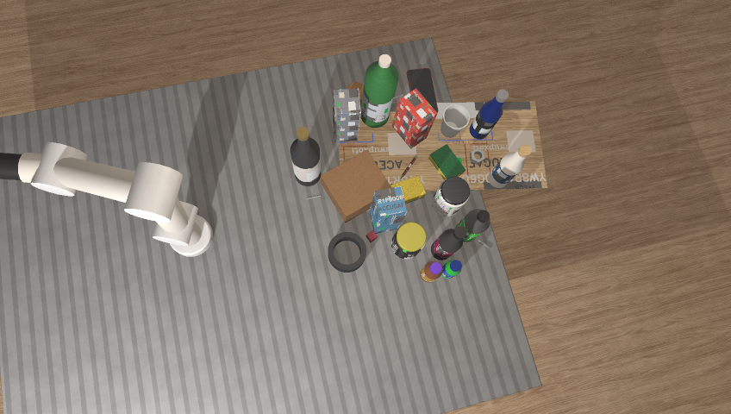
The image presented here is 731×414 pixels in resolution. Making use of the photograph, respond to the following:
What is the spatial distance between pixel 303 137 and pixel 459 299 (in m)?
0.626

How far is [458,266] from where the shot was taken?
1.381m

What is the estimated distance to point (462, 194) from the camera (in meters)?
1.401

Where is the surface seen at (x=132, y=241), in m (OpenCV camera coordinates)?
(-0.642, 0.096, 1.443)

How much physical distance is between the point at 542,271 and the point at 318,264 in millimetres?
1295

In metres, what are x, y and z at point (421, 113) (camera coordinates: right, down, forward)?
(0.152, -0.252, 1.412)

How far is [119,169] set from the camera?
106.6cm

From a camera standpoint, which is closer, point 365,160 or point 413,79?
point 365,160

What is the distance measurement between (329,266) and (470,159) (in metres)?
0.528

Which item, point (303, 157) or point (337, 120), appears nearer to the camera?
point (303, 157)

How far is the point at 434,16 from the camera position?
2.671 meters

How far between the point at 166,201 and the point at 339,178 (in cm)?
54.2

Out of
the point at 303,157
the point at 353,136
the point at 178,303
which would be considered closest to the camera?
the point at 303,157

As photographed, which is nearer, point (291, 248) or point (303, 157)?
point (303, 157)

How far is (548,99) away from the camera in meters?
2.588

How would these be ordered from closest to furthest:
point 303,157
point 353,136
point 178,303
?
point 303,157 → point 178,303 → point 353,136

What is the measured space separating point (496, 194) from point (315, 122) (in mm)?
1167

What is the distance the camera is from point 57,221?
1.445 m

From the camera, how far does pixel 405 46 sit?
166.2 cm

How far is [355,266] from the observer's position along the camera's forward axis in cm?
141.7

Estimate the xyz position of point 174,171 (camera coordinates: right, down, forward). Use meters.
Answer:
(-0.373, -0.070, 1.024)

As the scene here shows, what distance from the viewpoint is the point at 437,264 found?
1.372m

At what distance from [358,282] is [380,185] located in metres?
0.275
